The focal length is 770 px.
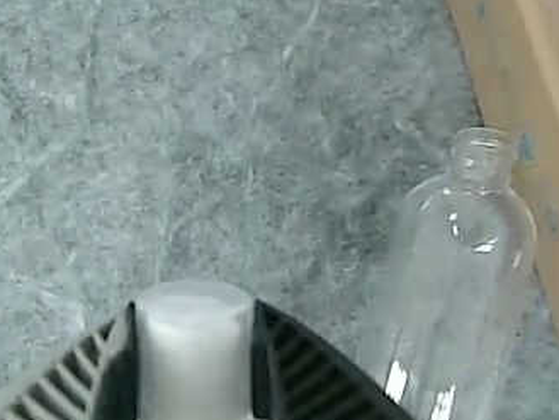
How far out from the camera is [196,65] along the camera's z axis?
0.835ft

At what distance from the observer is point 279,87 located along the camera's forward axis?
0.252 m

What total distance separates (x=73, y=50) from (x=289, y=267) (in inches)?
4.05

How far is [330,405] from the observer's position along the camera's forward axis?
105 millimetres

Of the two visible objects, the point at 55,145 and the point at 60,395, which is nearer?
the point at 60,395

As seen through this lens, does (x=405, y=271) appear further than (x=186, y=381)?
Yes

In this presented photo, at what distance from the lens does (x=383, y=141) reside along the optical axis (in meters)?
0.247

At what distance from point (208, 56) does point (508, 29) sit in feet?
0.308

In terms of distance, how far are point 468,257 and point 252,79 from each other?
8.9 centimetres

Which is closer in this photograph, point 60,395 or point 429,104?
point 60,395

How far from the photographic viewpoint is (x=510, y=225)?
0.786 feet

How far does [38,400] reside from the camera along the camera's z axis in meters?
0.103

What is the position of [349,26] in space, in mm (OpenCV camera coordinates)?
(23, -60, 258)

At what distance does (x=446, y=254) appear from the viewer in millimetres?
239

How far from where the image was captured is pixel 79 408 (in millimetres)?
102

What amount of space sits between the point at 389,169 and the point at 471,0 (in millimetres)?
56

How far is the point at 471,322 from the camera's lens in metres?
0.235

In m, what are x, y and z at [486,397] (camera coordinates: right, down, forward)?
(0.062, 0.056, 0.230)

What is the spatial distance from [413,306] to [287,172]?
5.7 cm

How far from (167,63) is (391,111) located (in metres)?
0.075

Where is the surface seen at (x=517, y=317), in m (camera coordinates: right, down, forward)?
(0.072, 0.032, 0.235)
